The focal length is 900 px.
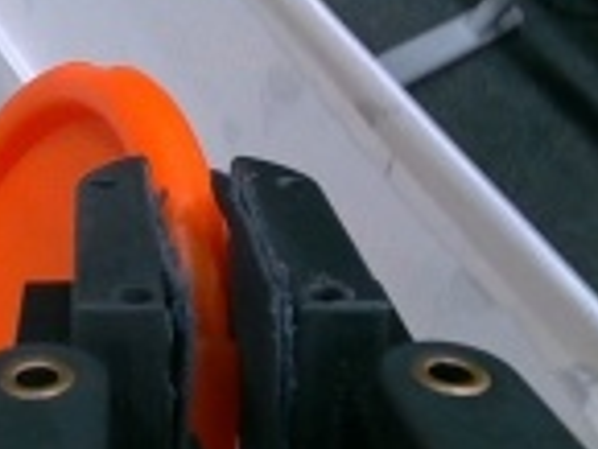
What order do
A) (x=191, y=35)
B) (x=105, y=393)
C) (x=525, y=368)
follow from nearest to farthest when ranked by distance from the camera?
1. (x=105, y=393)
2. (x=525, y=368)
3. (x=191, y=35)

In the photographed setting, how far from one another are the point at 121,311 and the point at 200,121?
32.0cm

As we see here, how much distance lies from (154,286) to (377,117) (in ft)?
0.801

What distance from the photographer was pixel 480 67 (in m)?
1.802

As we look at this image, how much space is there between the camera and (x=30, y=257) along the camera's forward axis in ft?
0.632

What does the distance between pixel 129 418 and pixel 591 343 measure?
0.252 metres

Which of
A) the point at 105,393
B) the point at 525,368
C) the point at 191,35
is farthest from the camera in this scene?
the point at 191,35

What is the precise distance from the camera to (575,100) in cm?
187.2

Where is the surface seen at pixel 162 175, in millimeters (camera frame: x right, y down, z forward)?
(-19, -7, 122)

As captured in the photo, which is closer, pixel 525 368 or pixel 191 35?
pixel 525 368

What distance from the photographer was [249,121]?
0.372 meters

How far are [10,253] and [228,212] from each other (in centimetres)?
10.7

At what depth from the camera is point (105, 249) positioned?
0.089 m

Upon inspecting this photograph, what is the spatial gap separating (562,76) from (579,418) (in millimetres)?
1666

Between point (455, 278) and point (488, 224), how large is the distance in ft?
0.104

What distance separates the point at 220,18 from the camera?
35.6cm

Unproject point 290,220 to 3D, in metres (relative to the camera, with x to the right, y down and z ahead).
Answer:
(-0.001, -0.001, 0.097)

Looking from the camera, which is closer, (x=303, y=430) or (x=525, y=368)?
(x=303, y=430)

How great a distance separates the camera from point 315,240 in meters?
0.093

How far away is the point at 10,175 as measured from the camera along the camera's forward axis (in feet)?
0.656

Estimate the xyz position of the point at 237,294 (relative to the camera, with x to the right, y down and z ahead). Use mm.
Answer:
(-7, 7, 95)

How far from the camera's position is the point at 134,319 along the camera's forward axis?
0.079 meters
